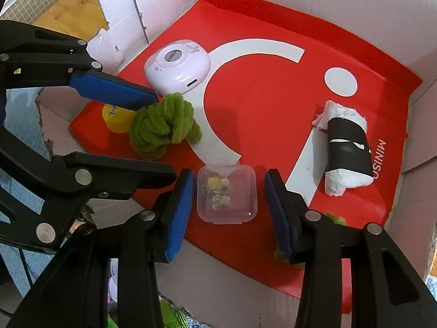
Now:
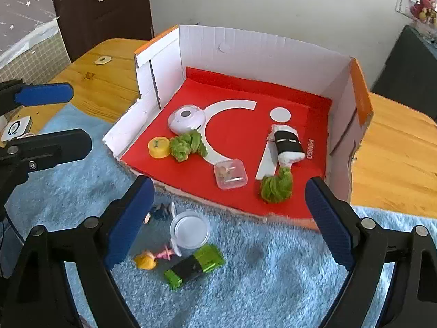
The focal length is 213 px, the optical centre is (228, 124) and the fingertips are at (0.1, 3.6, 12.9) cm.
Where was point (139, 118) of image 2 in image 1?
[106, 57]
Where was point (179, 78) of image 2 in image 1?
out of view
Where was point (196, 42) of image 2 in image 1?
out of view
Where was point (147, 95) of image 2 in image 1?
[121, 23]
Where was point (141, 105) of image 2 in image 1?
[110, 38]
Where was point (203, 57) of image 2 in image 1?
out of view
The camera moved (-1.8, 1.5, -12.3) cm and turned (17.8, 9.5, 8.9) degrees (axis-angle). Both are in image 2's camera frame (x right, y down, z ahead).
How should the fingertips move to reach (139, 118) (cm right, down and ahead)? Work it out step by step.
Same point in image 1: (106, 57)
Lens distortion: too large to triangulate
Estimated depth ≈ 27.8 cm
Right of the camera ≈ -12.5 cm
Down from the camera ≈ -0.9 cm
Offset = (right, down, depth) − fingertips = (-12.5, -0.9, 27.8) − (0.1, 3.6, 12.9) = (-12.6, -4.5, 14.9) cm
Is that point where the fingertips would close? no
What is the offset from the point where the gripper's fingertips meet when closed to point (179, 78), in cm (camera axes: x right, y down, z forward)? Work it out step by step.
Same point in image 1: out of view, so can't triangulate
Estimated depth ≈ 35.1 cm
Right of the camera ≈ -8.4 cm
Down from the camera ≈ -7.9 cm
Offset = (right, down, depth) − fingertips = (-8.4, -7.9, 35.1) − (0.1, 3.6, 12.9) = (-8.5, -11.5, 22.2) cm
Is that point where the fingertips would close? no
